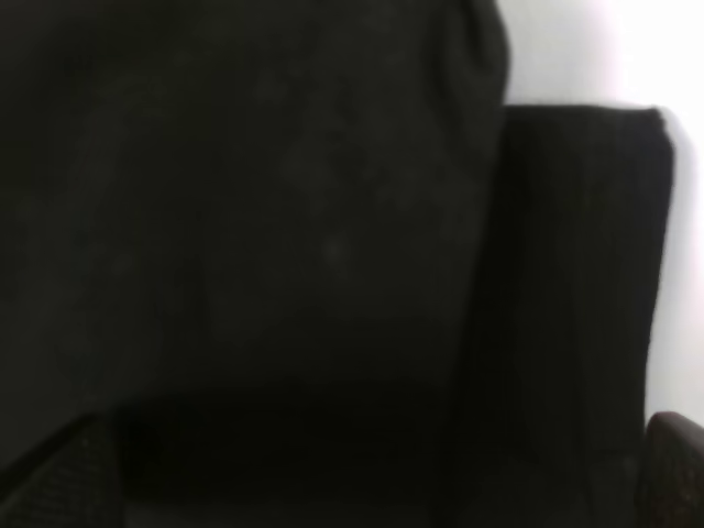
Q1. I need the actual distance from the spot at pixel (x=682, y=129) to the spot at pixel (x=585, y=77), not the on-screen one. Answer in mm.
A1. 27 mm

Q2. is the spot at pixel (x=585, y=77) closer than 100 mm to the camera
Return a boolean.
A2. False

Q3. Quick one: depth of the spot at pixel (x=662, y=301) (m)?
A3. 0.171 m

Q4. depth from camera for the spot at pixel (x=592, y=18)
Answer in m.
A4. 0.151 m

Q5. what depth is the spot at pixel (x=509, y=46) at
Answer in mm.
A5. 148 mm

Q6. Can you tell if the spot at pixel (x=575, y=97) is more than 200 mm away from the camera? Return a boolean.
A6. False

